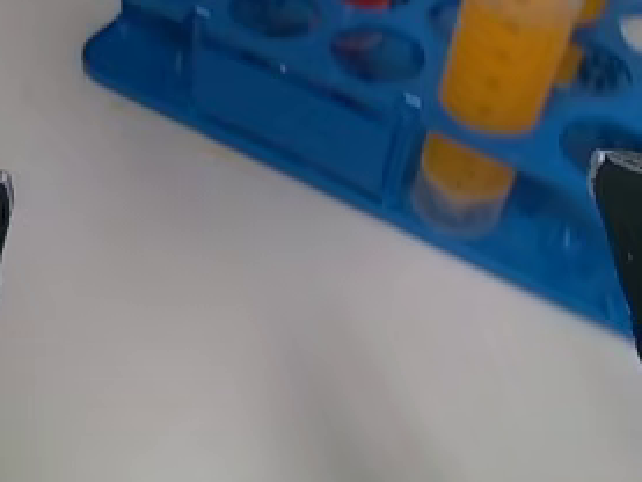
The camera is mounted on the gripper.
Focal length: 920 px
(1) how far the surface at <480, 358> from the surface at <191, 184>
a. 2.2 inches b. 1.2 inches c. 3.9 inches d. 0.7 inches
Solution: c
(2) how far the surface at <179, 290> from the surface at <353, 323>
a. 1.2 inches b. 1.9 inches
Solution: b
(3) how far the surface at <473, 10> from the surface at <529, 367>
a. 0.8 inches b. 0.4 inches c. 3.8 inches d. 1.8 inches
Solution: c
